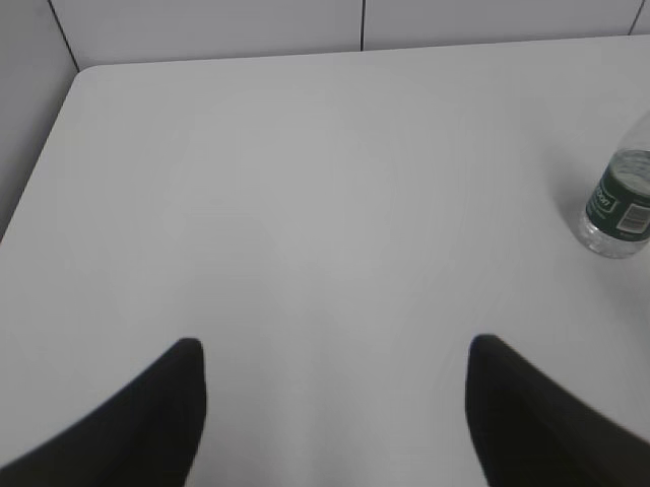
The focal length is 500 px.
Prompt: Guess how far the spot at [260, 86] is from the lens. Answer in m. No need to be exact.
Response: about 0.67 m

Prompt: quick check: the spot at [117, 310] or the spot at [121, 20] closer to cam?
Response: the spot at [117, 310]

Prompt: Say whether the spot at [143, 37] is located less than 1 m from the camera that shot this. Answer yes or no.
Response: yes

Prompt: How much distance separates the camera from the spot at [570, 318]? Answer in m. No need to be exact.
Response: about 0.41 m

Prompt: The spot at [100, 267] — depth? Answer in m. No need to be exact.
Response: about 0.47 m

Prompt: Please report the distance between the lens and the spot at [400, 436]. Answer in m. No need to be exact.
Response: about 0.35 m

Prompt: Any idea how far the spot at [570, 318] is from the spot at [400, 436]? Answer in m. No need to be exact.
Response: about 0.17 m

Prompt: How far from the spot at [121, 20] is the spot at [100, 267]? Answer in m. No need to be exact.
Response: about 0.38 m

